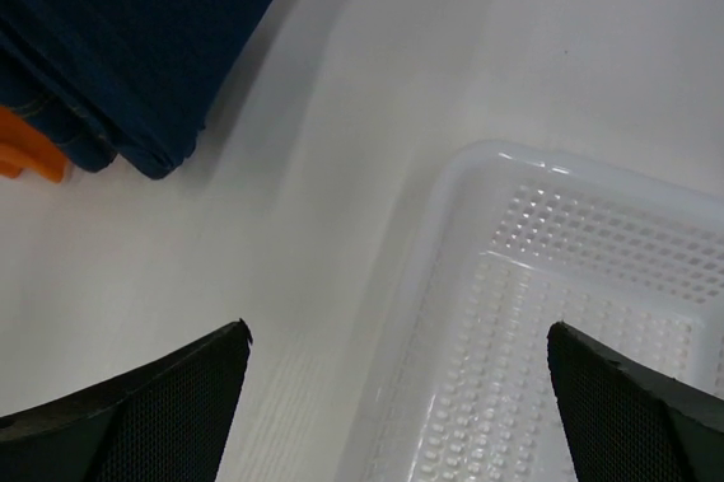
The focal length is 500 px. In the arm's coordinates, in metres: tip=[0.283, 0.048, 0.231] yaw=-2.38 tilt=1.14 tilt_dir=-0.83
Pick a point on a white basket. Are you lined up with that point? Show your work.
White basket: pixel (694, 284)
Where the gripper would land if lowered straight down: (388, 362)
Gap right in the image ≈ 0.216 m
Gap up in the image ≈ 0.060 m
Image right, in the arm's axes = (cos(yaw), sin(yaw)) = (cos(-2.38), sin(-2.38)) = (-0.724, -0.690)
Image up, in the arm's axes = (-sin(yaw), cos(yaw)) = (0.690, -0.724)
Move = gap right · image right + gap up · image up = 0.216 · (-0.724, -0.690) + 0.060 · (0.690, -0.724) = (-0.115, -0.192) m
New position = tip + move = (0.283, 0.048) + (-0.115, -0.192) = (0.168, -0.144) m
Distance to move = √((-0.115)² + (-0.192)²) = 0.224 m
Lined up (within 0.02 m)? 0.224 ≥ 0.02, so no
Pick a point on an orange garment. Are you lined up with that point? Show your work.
Orange garment: pixel (27, 148)
Where the gripper would land if lowered straight down: (388, 362)
Gap right in the image ≈ -0.248 m
Gap up in the image ≈ 0.145 m
Image right, in the arm's axes = (cos(yaw), sin(yaw)) = (cos(-2.38), sin(-2.38)) = (-0.724, -0.690)
Image up, in the arm's axes = (-sin(yaw), cos(yaw)) = (0.690, -0.724)
Move = gap right · image right + gap up · image up = -0.248 · (-0.724, -0.690) + 0.145 · (0.690, -0.724) = (0.280, 0.066) m
New position = tip + move = (0.283, 0.048) + (0.280, 0.066) = (0.563, 0.114) m
Distance to move = √(0.280² + 0.066²) = 0.288 m
Lined up (within 0.02 m)? 0.288 ≥ 0.02, so no
